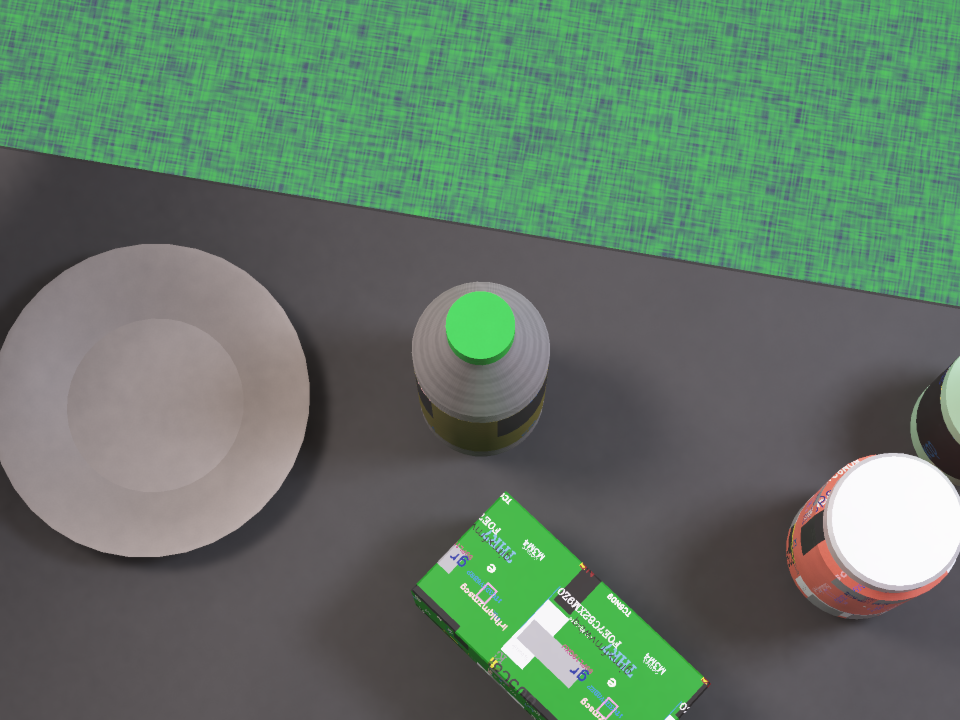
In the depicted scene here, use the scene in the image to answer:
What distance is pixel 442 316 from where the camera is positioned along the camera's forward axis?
920 mm

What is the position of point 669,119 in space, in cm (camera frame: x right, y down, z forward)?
(17.1, -21.7, 186.4)

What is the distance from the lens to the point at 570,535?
1025mm

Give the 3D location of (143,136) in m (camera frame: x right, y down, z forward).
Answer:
(-0.303, -0.201, 1.863)

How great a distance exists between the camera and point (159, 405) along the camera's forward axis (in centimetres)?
103.6

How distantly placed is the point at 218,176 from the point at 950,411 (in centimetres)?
102.6

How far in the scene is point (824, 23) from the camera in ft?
6.177

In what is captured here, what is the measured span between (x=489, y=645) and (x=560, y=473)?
4.82 inches

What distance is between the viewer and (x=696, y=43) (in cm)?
187.9

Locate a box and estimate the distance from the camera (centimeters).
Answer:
(551, 626), 94.2 centimeters

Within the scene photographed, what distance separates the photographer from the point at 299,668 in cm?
101.2

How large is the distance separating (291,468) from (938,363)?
32.9 cm

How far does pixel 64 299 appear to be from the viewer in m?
1.035

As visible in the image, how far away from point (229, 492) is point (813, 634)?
29.5cm

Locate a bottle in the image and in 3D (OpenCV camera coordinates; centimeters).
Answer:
(481, 367), at (0.1, 0.3, 90.6)

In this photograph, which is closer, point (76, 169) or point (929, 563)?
point (929, 563)

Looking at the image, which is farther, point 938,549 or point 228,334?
point 228,334

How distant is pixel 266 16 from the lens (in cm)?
188.7
